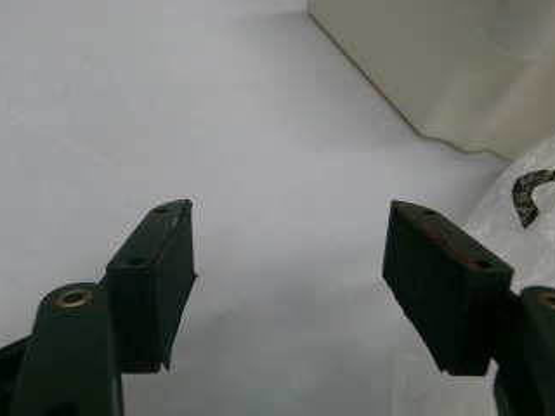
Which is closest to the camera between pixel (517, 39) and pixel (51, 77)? pixel (517, 39)
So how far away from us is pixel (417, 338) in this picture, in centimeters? roughly 12.1 cm
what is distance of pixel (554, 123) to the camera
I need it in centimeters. roughly 15.7 cm
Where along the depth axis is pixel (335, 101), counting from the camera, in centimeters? roughly 20.1 cm
